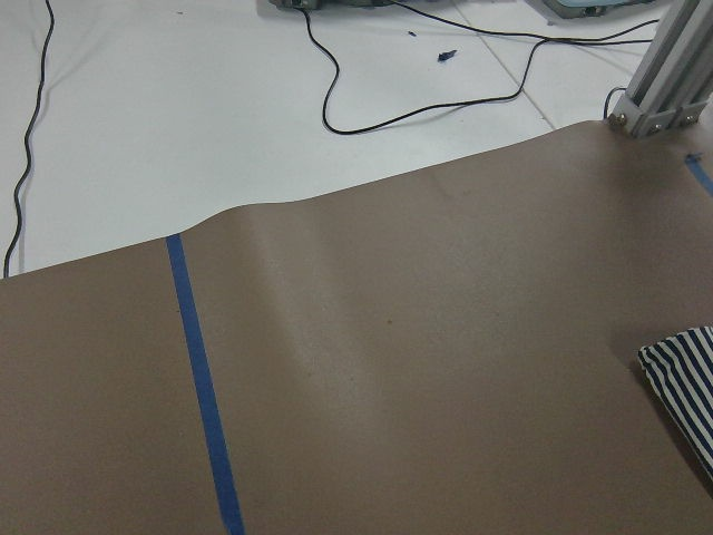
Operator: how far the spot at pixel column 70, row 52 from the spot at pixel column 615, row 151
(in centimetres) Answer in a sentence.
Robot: Taking depth into account, the spot at pixel column 70, row 52 and the spot at pixel column 615, row 151 are 64.2cm apart.
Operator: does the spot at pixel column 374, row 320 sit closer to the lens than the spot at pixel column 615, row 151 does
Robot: yes
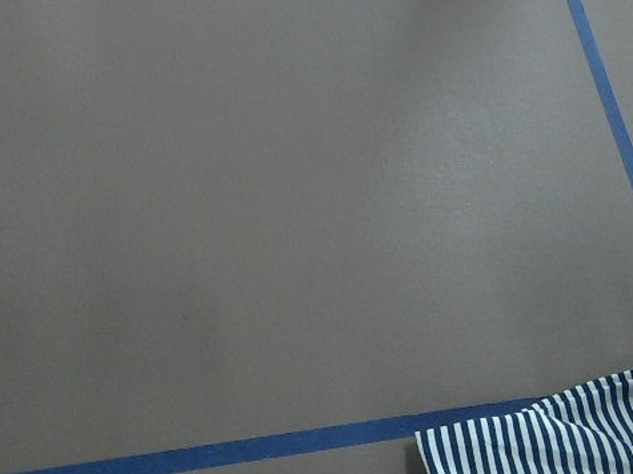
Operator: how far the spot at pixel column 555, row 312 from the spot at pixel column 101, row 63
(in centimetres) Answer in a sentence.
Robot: Taking depth into account, the spot at pixel column 555, row 312 and the spot at pixel column 101, row 63 are 28.5cm apart.
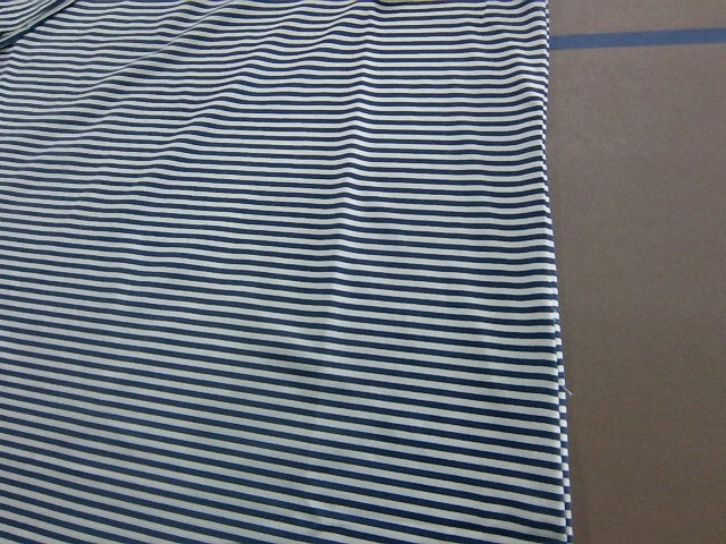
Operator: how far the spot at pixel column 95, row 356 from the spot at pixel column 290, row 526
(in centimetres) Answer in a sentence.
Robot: Taking depth into account, the spot at pixel column 95, row 356 and the spot at pixel column 290, row 526 are 14.7cm apart.
